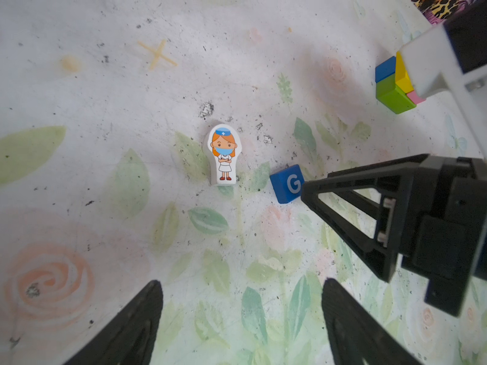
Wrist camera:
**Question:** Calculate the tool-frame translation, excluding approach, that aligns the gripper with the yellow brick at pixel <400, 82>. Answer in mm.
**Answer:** Right by 240 millimeters; up by 67 millimeters.

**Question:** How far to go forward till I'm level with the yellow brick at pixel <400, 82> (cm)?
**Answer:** About 27.0 centimeters.

